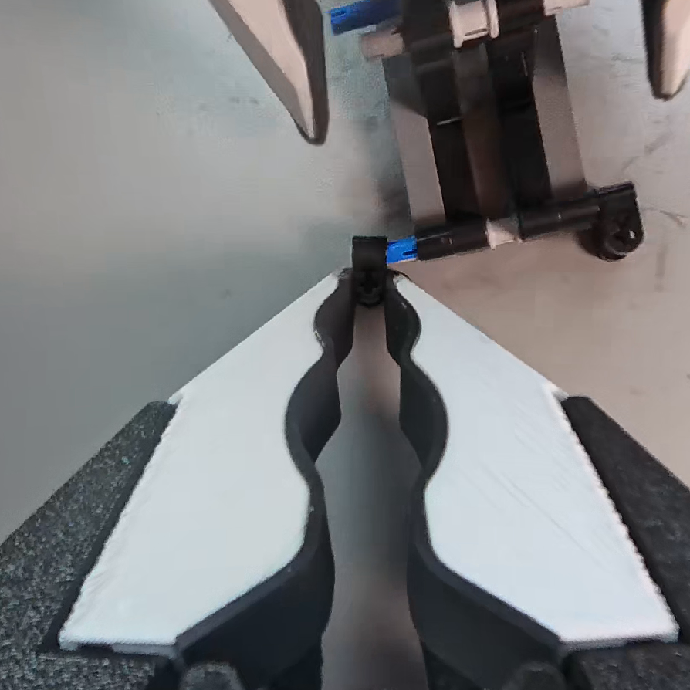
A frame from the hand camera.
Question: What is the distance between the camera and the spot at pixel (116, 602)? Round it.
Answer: 0.07 m

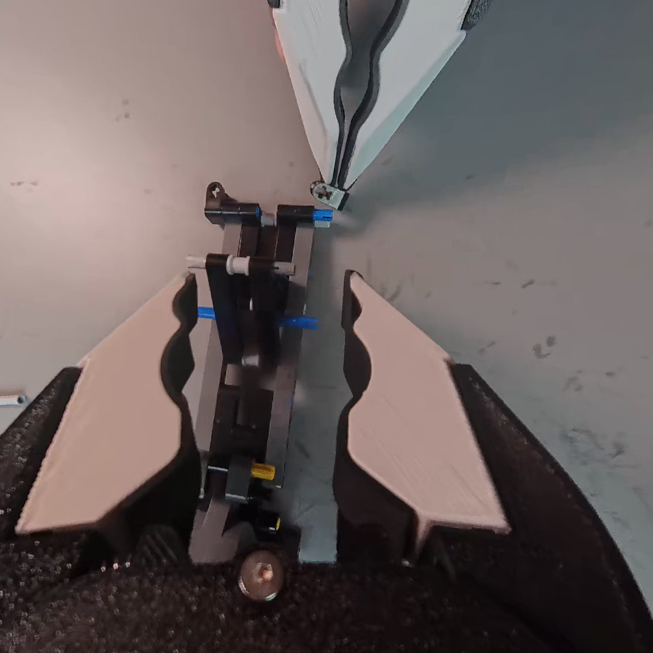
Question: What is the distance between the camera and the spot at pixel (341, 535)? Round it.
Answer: 0.18 m

